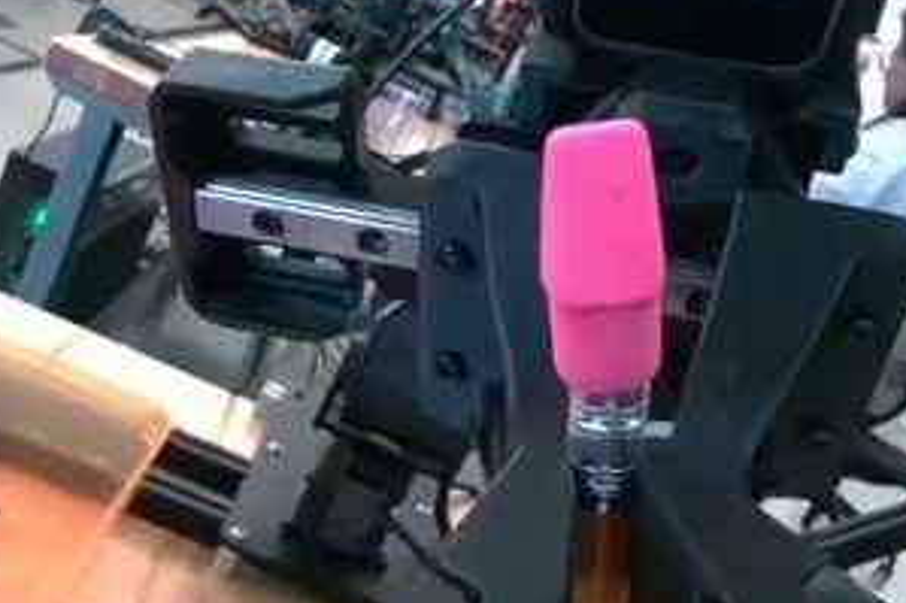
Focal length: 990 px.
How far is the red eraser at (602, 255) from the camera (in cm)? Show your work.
Physical size ~ 2.7 cm
Edges: (602, 122), (602, 392)
Size in pixels = 392 - 122 = 270 px
Depth = focal length * physical size / size in pixels = 990 * 2.7 / 270 = 9.9 cm
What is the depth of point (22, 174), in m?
1.910
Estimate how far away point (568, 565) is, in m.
0.075
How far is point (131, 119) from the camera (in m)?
1.501
